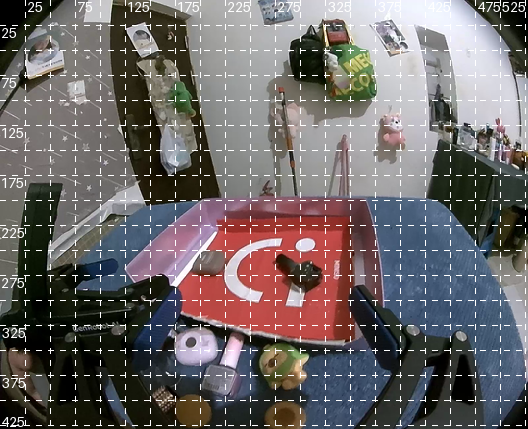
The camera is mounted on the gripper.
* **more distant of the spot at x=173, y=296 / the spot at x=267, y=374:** The spot at x=267, y=374.
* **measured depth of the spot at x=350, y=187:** 142 cm.
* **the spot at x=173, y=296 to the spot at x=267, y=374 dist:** 12 cm.
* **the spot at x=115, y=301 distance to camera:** 11 cm.
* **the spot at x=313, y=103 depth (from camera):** 116 cm.
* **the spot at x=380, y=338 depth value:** 7 cm.
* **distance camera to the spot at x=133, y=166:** 85 cm.
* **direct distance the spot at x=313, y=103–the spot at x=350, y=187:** 68 cm.
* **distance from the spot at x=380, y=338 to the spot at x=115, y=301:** 16 cm.
